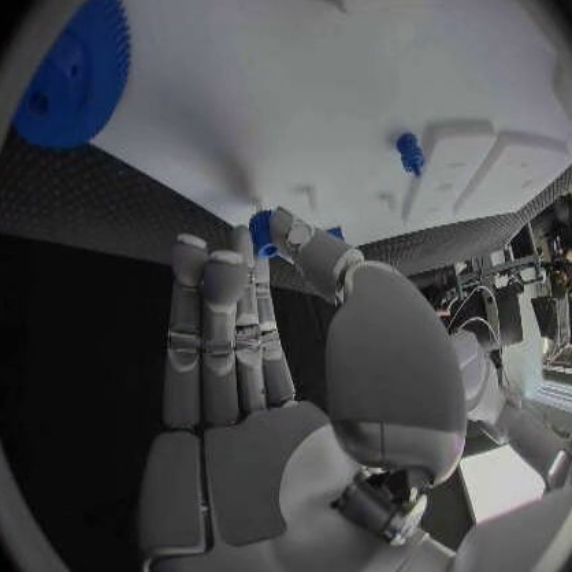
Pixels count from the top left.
Which one's nearer, pixel (x=344, y=111) or pixel (x=448, y=248)? Reply in plain English. Answer: Between pixel (x=344, y=111) and pixel (x=448, y=248), the one more in the foreground is pixel (x=344, y=111).
With pixel (x=197, y=144) as zero, what's the depth of pixel (x=203, y=207)? Reply in plain English. Answer: From the camera, pixel (x=203, y=207) is more distant than pixel (x=197, y=144) by 4.9 cm.
Give me the direct distance from pixel (x=344, y=111) to pixel (x=203, y=207). Reply in plain English. Answer: Taking depth into account, pixel (x=344, y=111) and pixel (x=203, y=207) are 11.0 cm apart.
How far is pixel (x=431, y=225) from me, looking through this camera? Reply in plain English. Answer: Pixel (x=431, y=225) sits 19.6 cm from the camera.
Are the camera and pixel (x=372, y=212) separated by more than 40 cm? Answer yes or no. Answer: No.
